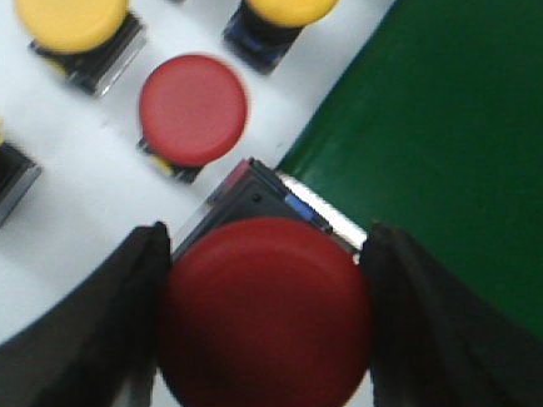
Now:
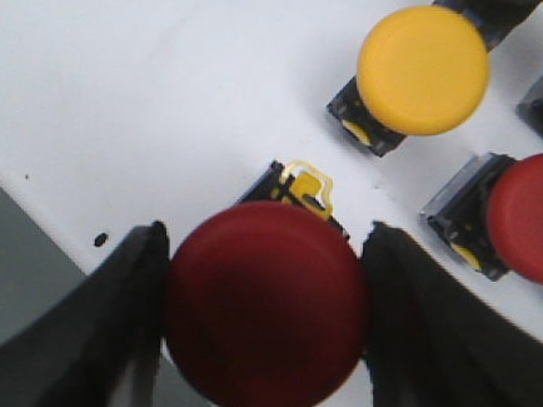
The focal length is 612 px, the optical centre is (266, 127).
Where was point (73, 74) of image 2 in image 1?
out of view
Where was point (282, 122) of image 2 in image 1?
[7, 77]
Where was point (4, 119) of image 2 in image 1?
out of view
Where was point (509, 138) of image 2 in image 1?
hidden
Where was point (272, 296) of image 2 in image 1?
moved
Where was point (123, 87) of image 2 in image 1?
out of view
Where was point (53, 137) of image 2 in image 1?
out of view
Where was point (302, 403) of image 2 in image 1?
on the gripper
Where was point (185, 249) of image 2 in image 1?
on the gripper
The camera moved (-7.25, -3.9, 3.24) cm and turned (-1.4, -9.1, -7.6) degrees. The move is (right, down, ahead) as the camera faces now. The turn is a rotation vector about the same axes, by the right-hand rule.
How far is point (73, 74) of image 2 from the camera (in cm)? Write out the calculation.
Match in image 1: out of view, so can't triangulate
Depth: about 25.6 cm
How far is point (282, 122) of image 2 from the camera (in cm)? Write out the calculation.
Match in image 1: (7, 77)
Lens distortion: small
With the camera's turn undone = (7, 77) rotated by (1.4, 9.1, 7.6) degrees = (124, 39)
Shift in x = 124 - 282 = -158 px
Pixels from centre = 124 - 266 = -142 px
Depth = (focal length * move right - pixels from centre * move ahead) / shift = (612 * (-7.25) - (-142) * 3.24) / (-158) = (-4437 - (-460.08)) / (-158) = -3976.92 / (-158) = 25.2 cm
